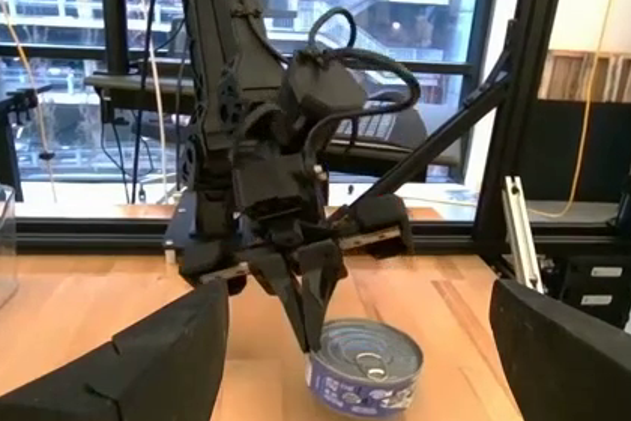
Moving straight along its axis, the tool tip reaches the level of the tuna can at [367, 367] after 21 centimeters.
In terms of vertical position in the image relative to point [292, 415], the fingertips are further up.
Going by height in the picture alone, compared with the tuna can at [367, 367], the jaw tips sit higher.
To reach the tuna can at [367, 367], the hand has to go right.
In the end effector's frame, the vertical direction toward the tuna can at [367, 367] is down.
